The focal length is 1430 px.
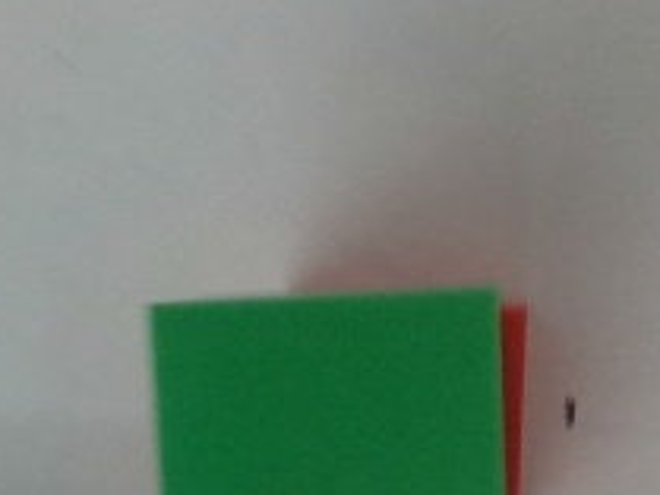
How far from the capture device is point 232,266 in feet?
1.074

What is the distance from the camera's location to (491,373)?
0.218 m

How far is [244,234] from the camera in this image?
1.073 feet

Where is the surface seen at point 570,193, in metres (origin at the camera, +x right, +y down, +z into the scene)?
(0.051, -0.011, 0.317)

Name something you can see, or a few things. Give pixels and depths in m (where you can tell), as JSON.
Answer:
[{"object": "green cube", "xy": [333, 468], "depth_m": 0.220}, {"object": "red cube", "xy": [516, 392]}]

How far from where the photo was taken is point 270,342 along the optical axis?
22.5 centimetres

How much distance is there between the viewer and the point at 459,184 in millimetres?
320

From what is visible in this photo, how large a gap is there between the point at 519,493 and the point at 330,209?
75mm

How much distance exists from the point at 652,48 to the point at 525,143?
0.032 meters

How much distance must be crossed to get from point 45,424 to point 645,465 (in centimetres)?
13.6

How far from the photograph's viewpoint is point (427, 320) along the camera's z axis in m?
0.221

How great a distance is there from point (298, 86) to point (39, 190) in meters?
0.066

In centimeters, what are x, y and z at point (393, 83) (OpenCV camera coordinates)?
(1.4, -3.6, 32.3)

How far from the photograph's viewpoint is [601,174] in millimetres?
316

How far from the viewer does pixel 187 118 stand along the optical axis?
0.330 m
